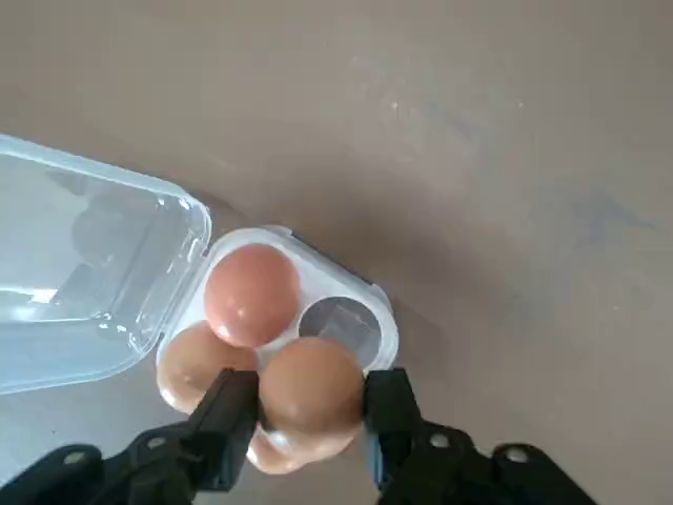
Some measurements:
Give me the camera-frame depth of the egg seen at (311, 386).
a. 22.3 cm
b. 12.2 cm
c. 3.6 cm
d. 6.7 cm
b

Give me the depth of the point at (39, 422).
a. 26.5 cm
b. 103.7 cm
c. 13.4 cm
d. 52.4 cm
a

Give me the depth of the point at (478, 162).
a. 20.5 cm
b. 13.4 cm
a

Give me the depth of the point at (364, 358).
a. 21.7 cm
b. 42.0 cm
a

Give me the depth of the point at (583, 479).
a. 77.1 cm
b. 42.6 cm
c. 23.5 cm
c

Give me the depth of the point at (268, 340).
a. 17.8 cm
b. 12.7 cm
a

